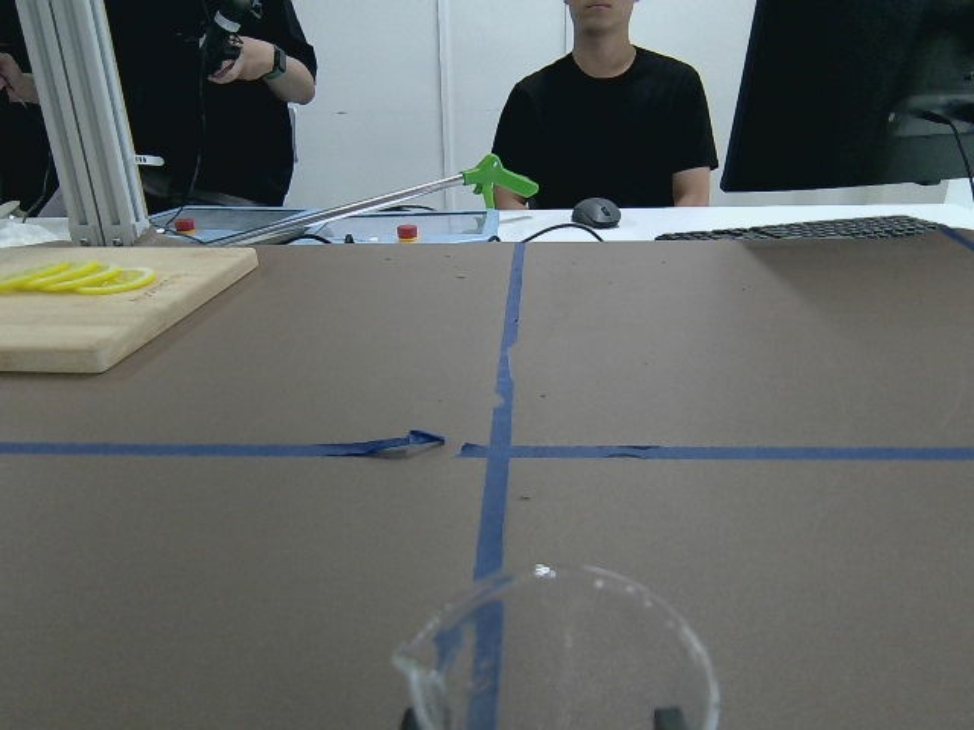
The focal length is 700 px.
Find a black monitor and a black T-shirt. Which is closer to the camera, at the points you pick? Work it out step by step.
Black monitor: at (840, 76), depth ≈ 69.1 cm
Black T-shirt: at (589, 137), depth ≈ 157.5 cm
Compare the depths: 69.1 < 157.5
Closer to the camera: black monitor
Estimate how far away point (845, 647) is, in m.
0.214
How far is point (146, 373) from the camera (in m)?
0.417
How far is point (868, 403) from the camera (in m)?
0.362
